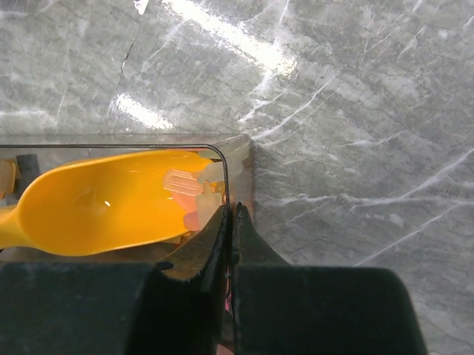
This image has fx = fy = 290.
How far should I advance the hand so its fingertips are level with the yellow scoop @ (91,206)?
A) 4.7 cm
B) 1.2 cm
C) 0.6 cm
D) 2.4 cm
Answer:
D
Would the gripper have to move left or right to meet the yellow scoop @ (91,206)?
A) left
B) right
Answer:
A
